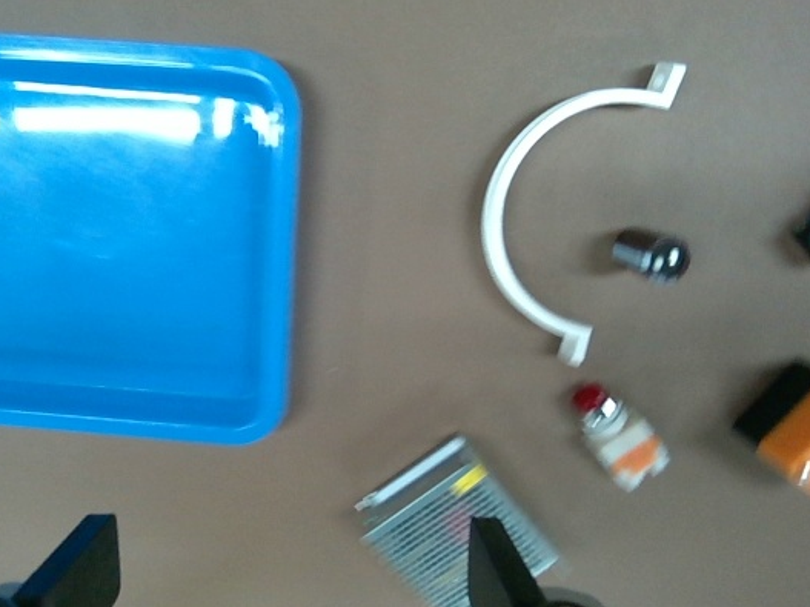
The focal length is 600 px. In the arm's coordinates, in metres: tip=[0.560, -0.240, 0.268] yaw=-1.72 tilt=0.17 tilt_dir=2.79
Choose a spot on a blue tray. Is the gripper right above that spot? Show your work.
Blue tray: at (65, 211)
Where the gripper would land: (328, 315)
Error right in the image ≈ -0.183 m
Error up in the image ≈ 0.079 m
Image right, in the arm's axes = (cos(yaw), sin(yaw)) = (cos(-1.72), sin(-1.72)) = (-0.149, -0.989)
Image up, in the arm's axes = (-sin(yaw), cos(yaw)) = (0.989, -0.149)
Move = error right · image right + error up · image up = -0.183 · (-0.149, -0.989) + 0.079 · (0.989, -0.149) = (0.105, 0.169) m
Goal = tip + move = (0.560, -0.240) + (0.105, 0.169) = (0.665, -0.071) m
Distance to move = √(0.105² + 0.169²) = 0.199 m
Lined up (within 0.02 m)? 0.199 ≥ 0.02, so no
